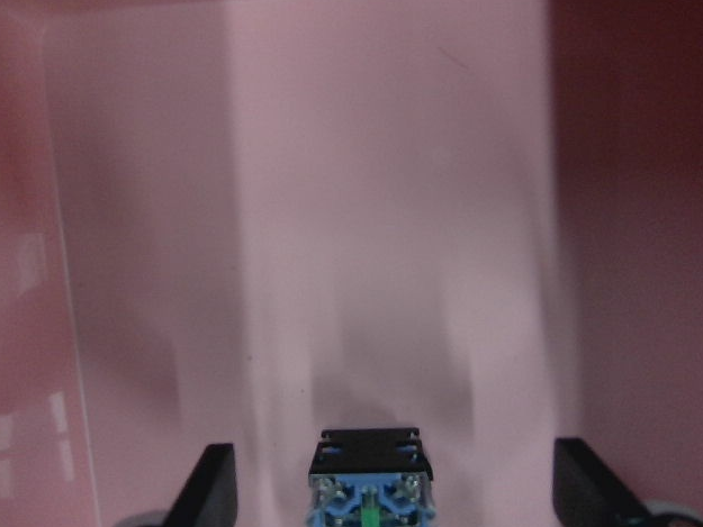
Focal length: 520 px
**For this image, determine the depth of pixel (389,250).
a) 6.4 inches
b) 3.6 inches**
a)

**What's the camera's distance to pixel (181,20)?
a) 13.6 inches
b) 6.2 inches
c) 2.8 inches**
b)

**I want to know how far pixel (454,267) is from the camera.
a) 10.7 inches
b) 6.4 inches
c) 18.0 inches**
b)

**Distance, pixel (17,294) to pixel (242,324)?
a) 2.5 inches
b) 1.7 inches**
a)

